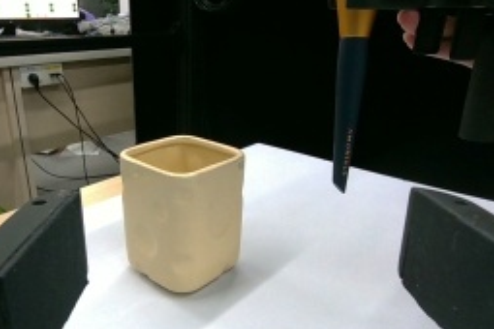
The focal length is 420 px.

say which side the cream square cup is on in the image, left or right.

Left.

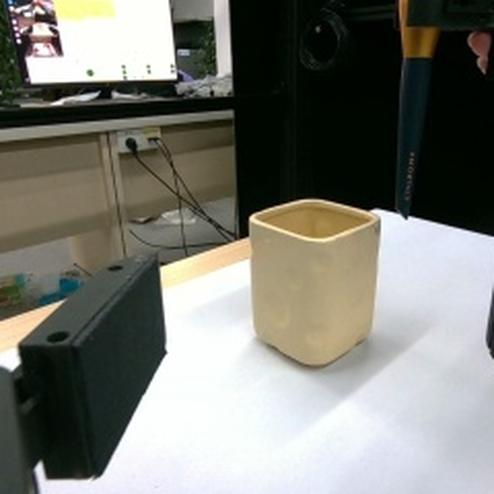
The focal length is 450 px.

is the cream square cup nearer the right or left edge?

Right.

